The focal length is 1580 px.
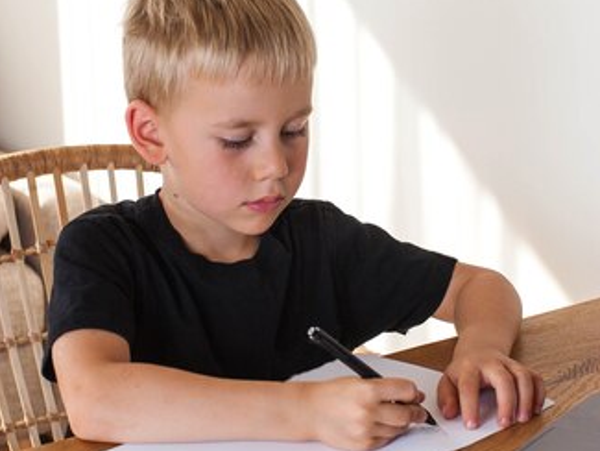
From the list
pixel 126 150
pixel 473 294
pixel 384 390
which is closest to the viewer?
pixel 384 390

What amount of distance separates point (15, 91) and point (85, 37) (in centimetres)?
41

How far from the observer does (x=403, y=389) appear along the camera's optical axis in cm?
123

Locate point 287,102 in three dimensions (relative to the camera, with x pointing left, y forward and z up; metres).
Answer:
(0.01, 1.42, 0.11)

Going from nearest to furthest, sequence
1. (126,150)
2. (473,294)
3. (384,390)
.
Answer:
(384,390), (473,294), (126,150)

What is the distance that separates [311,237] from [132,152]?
324 mm

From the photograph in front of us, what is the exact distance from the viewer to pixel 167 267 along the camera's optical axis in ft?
4.93

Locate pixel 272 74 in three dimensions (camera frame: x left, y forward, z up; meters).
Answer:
(0.02, 1.41, 0.13)

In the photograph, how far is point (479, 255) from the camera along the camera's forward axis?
206cm

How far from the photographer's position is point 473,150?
2.03 meters

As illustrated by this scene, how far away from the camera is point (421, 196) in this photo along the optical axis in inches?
85.5

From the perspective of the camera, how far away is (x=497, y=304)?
1478 millimetres

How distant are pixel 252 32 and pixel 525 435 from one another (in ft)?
1.43

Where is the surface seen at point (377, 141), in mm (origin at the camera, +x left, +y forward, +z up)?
(-110, 2243, 119)

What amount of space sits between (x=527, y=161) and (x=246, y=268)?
54cm

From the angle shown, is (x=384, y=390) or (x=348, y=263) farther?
(x=348, y=263)

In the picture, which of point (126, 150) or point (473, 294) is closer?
point (473, 294)

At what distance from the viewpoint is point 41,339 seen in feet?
5.87

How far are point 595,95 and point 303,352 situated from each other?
19.8 inches

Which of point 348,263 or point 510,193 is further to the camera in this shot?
point 510,193

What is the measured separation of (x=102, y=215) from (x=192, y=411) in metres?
0.31

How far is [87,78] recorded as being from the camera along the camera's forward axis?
9.72 feet

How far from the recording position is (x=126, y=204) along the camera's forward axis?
1576 mm
